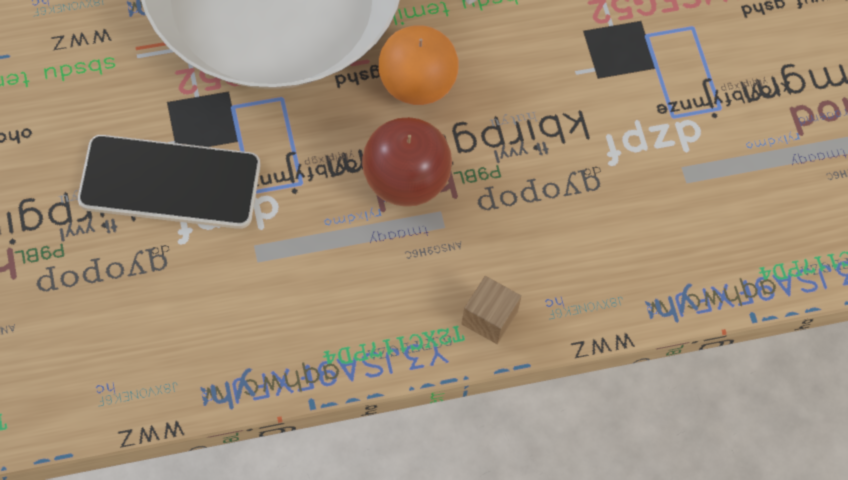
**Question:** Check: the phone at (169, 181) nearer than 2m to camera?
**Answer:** Yes.

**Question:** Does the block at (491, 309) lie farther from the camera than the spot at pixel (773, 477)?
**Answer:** No.

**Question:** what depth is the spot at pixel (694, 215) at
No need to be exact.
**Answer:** Approximately 1.7m.

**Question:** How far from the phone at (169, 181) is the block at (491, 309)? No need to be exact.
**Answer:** Approximately 0.3m.

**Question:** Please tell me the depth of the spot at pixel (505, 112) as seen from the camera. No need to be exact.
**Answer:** Approximately 1.7m.

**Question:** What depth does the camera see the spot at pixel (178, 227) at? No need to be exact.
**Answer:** Approximately 1.7m.

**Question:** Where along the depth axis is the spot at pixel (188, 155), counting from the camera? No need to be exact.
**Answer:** Approximately 1.7m.

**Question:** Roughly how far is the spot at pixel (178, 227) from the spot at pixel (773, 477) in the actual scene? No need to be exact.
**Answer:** Approximately 1.1m.

